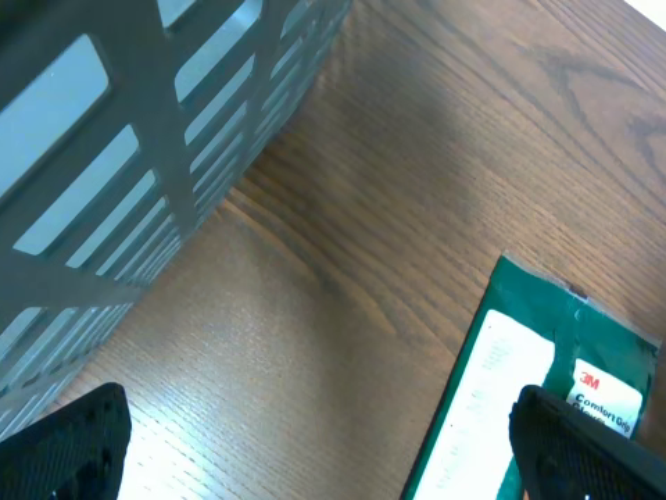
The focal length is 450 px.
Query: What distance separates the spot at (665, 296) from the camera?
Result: 345 mm
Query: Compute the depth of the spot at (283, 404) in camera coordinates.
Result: 273 mm
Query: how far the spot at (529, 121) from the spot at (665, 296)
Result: 167 mm
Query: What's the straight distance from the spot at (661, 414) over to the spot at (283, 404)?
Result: 270 mm
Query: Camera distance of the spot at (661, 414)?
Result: 327 mm
